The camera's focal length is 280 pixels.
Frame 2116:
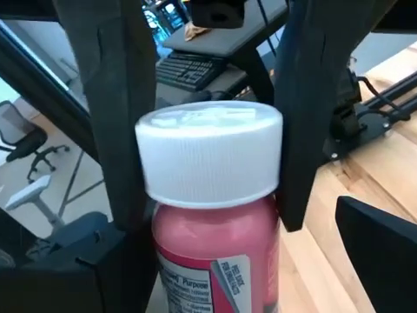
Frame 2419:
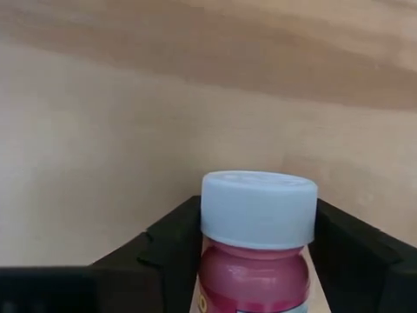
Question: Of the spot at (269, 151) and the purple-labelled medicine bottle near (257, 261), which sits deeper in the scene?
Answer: The spot at (269, 151).

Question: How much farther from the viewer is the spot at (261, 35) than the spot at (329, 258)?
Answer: Roughly 2.3 centimeters.

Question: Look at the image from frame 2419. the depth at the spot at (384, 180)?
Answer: Roughly 12.1 centimeters.

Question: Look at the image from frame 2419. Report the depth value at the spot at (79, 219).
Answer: Roughly 10.3 centimeters.

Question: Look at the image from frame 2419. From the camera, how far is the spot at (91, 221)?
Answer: Roughly 10.4 centimeters.

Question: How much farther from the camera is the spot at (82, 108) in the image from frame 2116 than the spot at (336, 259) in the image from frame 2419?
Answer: 31.1 centimeters.

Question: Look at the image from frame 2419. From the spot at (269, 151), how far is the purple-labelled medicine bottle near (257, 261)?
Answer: Roughly 4.6 centimeters.

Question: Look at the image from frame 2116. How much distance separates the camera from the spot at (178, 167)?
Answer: Roughly 6.6 centimeters.

